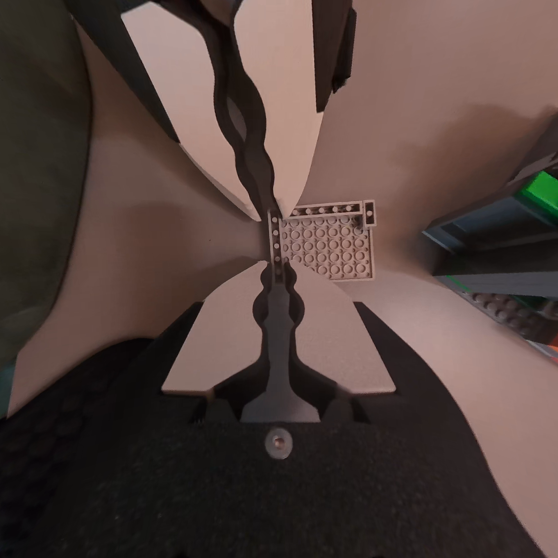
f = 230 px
Question: If I'm looking through this camera, how far away is the surface at 389,65, in inches? Just the number.
Answer: 6.0

Question: The surface at 430,343 and the surface at 325,4: which one is nearer to the camera?
Answer: surface at 325,4

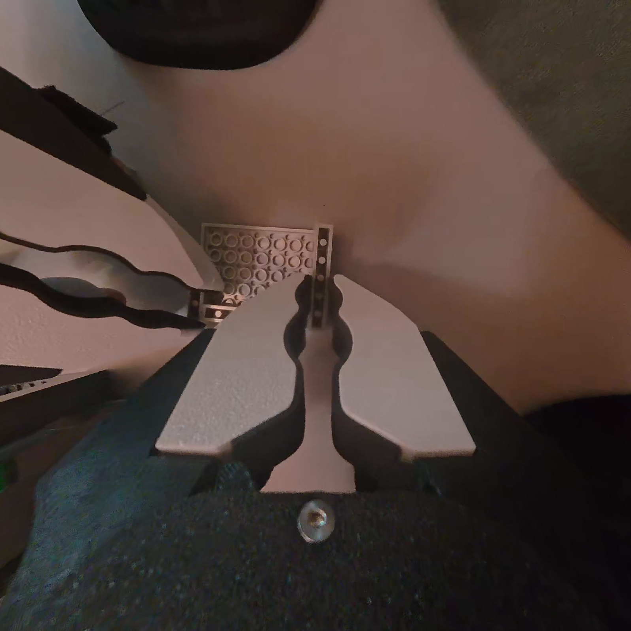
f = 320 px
Question: If I'm looking through this camera, how far away is the surface at 68,489, in inches? Just the number.
Answer: 2.3

Question: The surface at 379,390 and the surface at 80,301: which one is nearer to the camera?
Answer: surface at 379,390

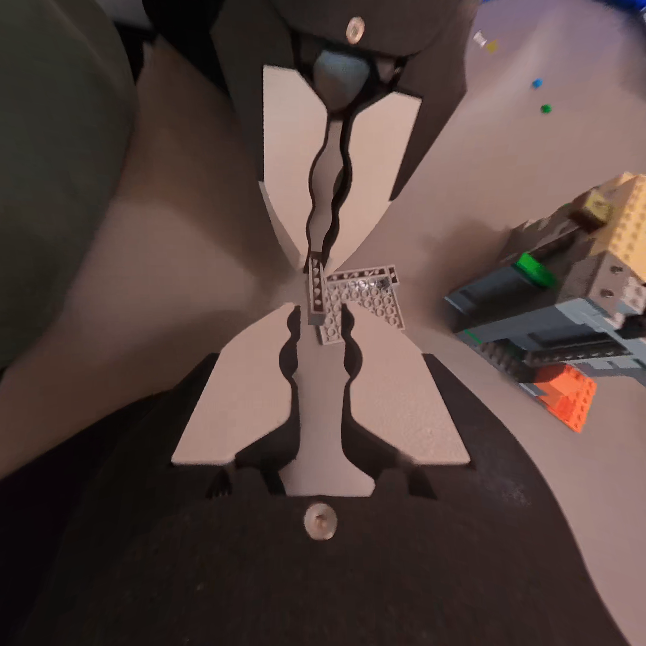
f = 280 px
Question: If I'm looking through this camera, how far away is the surface at 323,225, in inches? Just the number.
Answer: 8.6

Question: The surface at 179,320 and the surface at 274,532: which one is nearer to the camera?
Answer: surface at 274,532

